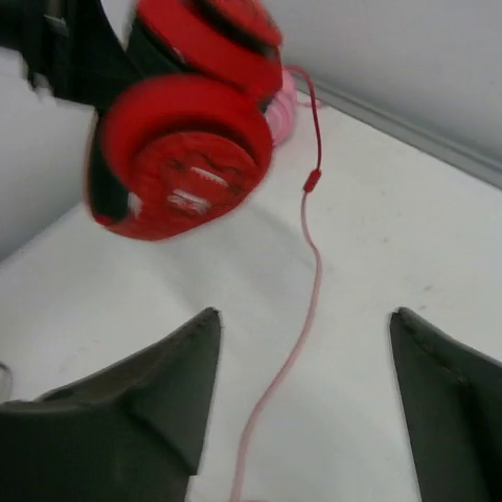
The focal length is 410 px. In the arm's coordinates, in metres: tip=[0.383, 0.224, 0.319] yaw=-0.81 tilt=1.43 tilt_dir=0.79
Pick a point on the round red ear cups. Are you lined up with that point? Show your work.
Round red ear cups: pixel (185, 158)
Spot straight below the gripper: (373, 451)
Error right in the picture ≈ -0.053 m
Error up in the picture ≈ 0.079 m
Picture right, in the arm's axes = (cos(yaw), sin(yaw)) = (cos(-0.81), sin(-0.81)) = (0.689, -0.724)
Picture up, in the arm's axes = (-sin(yaw), cos(yaw)) = (0.724, 0.689)
Move = error right × picture right + error up × picture up = -0.053 × (0.689, -0.724) + 0.079 × (0.724, 0.689) = (0.021, 0.093) m
Target = tip + move = (0.383, 0.224) + (0.021, 0.093) = (0.404, 0.317) m
Distance to move = √(0.021² + 0.093²) = 0.095 m
Lined up (within 0.02 m)? 0.095 ≥ 0.02, so no
